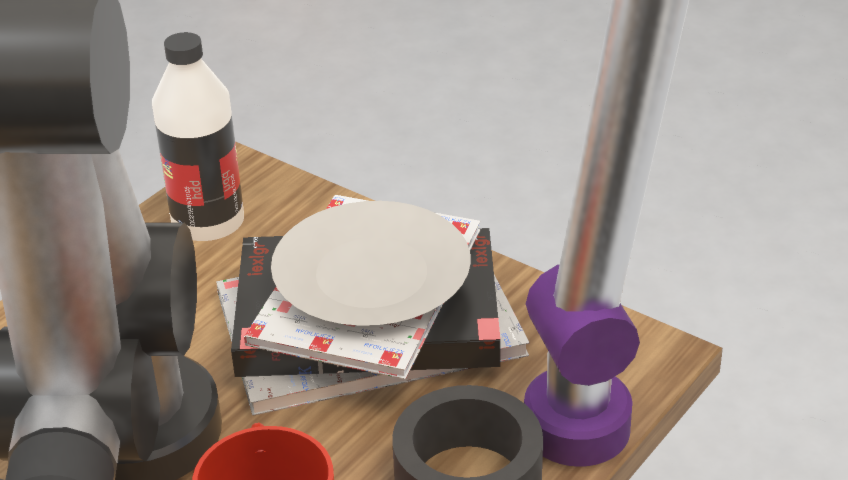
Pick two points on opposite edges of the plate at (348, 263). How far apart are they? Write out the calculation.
Physical span ≈ 15.3 cm
Edge pixels: (272, 263), (470, 263)
Span in pixels = 470 − 272 = 198 px
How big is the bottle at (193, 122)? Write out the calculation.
Physical span ≈ 18.5 cm
Edge pixels: (181, 32), (210, 240)
Span in pixels = √((210 − 181)² + (240 − 32)²) = 210 px
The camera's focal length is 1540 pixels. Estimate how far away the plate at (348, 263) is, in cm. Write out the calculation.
Distance from the camera = focal length × physical span ÷ span in pixels = 1540 × 15.3 ÷ 198 = 119.0 cm
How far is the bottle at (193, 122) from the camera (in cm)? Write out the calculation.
Distance from the camera = focal length × physical span ÷ span in pixels = 1540 × 18.5 ÷ 210 = 135.7 cm
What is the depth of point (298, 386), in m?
1.16
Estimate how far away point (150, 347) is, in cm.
103.2
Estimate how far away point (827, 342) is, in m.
2.18
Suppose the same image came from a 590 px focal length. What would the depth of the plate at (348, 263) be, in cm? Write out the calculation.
Distance from the camera = focal length × physical span ÷ span in pixels = 590 × 15.3 ÷ 198 = 45.6 cm
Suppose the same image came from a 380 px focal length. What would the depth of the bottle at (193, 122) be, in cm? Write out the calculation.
Distance from the camera = focal length × physical span ÷ span in pixels = 380 × 18.5 ÷ 210 = 33.5 cm
